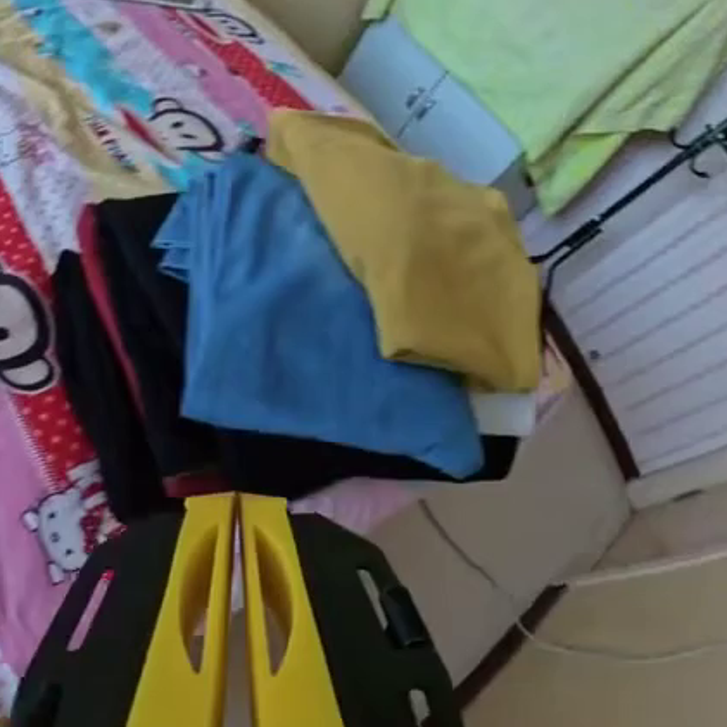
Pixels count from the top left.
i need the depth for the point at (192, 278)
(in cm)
Depth: 40.1 centimeters.
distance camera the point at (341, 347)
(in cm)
It's 40.3 centimeters away.
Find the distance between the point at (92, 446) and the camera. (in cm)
37.8 centimeters, roughly.
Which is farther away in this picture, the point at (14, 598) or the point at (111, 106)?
That would be the point at (111, 106).
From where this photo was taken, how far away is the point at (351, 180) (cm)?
Close to 46.4 centimeters.
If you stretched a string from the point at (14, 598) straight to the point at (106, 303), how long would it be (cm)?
Roughly 27.8 centimeters.
